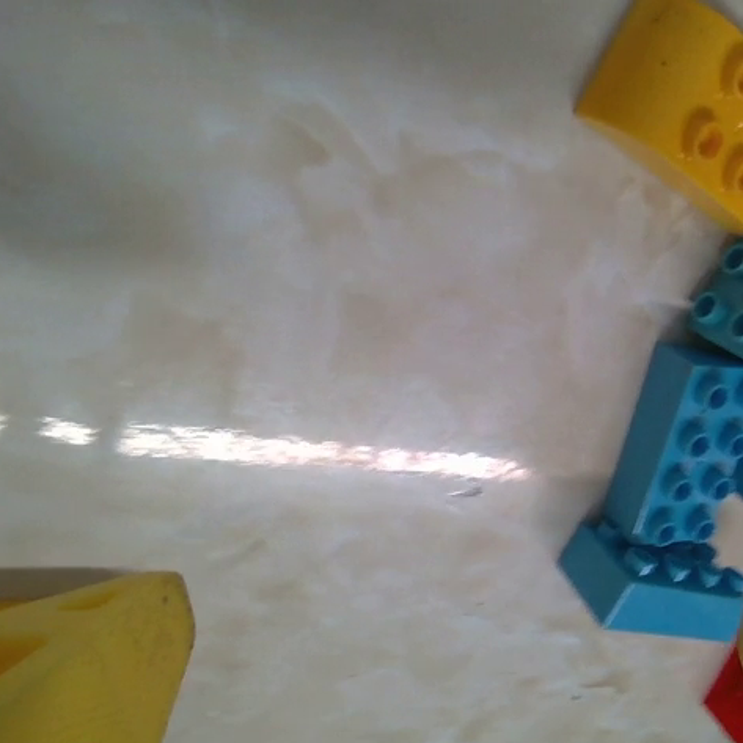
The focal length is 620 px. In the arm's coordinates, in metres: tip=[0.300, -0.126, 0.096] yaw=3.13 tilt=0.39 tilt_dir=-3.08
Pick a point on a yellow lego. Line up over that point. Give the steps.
Yellow lego: pixel (684, 93)
Where the gripper would land: (349, 390)
Offset right in the image ≈ 0.079 m
Offset up in the image ≈ 0.072 m
Image right, in the arm's axes = (cos(yaw), sin(yaw)) = (cos(3.13), sin(3.13)) = (-1.000, 0.012)
Image up, in the arm's axes = (-sin(yaw), cos(yaw)) = (-0.012, -1.000)
Move = offset right * image right + offset up * image up = 0.079 * (-1.000, 0.012) + 0.072 * (-0.012, -1.000) = (-0.080, -0.071) m
Target = tip + move = (0.300, -0.126) + (-0.080, -0.071) = (0.220, -0.197) m
Length of the move = sqrt((-0.080)^2 + (-0.071)^2) = 0.107 m
Lined up before the move (within 0.02 m)? 0.107 >= 0.02, so no
